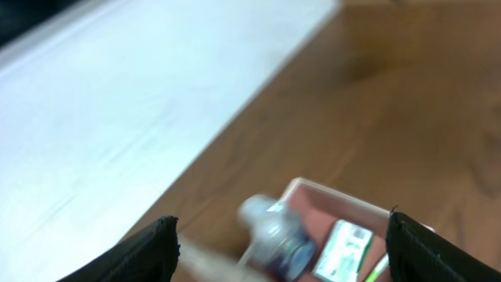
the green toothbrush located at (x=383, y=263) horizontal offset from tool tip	3 cm right.
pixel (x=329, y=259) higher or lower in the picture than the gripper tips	Lower.
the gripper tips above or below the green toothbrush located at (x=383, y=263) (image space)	Above.
